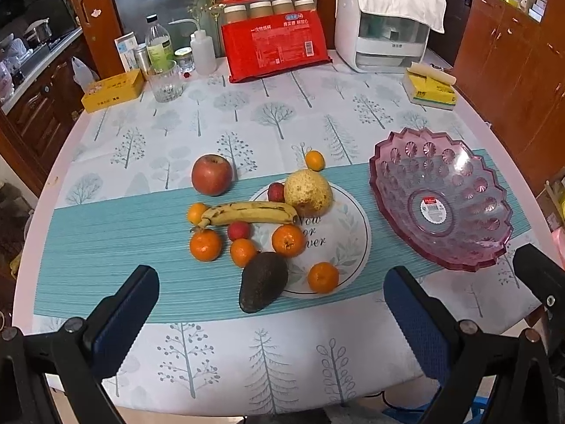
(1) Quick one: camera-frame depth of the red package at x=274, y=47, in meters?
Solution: The depth is 0.607 meters.
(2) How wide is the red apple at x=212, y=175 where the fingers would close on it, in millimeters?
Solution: The red apple at x=212, y=175: about 68 millimeters.
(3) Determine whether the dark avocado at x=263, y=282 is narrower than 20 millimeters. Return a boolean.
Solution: False
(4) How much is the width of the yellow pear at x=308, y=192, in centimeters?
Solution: It's about 7.3 centimeters across.
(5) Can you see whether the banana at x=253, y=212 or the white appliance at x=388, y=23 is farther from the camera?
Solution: That's the white appliance.
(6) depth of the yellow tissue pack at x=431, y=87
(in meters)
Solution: The yellow tissue pack at x=431, y=87 sits about 0.548 meters away.
